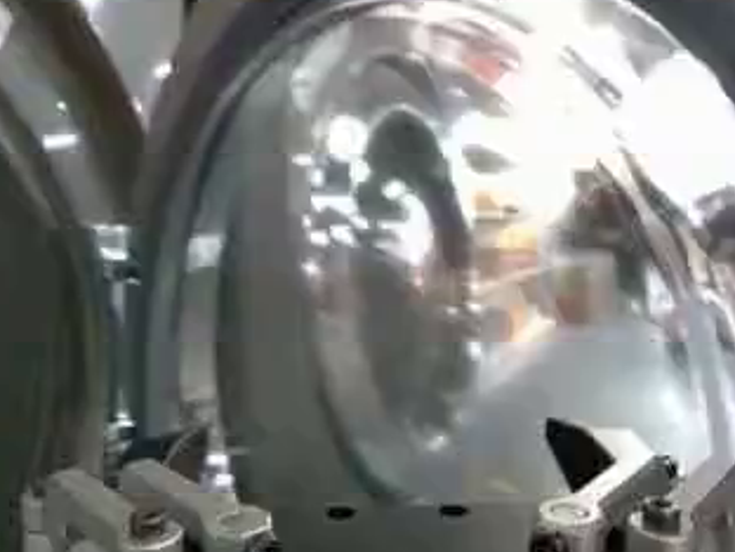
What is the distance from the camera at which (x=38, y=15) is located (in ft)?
1.556

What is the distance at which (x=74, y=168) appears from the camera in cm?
51.5

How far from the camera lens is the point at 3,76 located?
0.465 metres

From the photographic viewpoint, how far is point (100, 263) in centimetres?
52.6

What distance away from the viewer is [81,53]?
50.0 centimetres
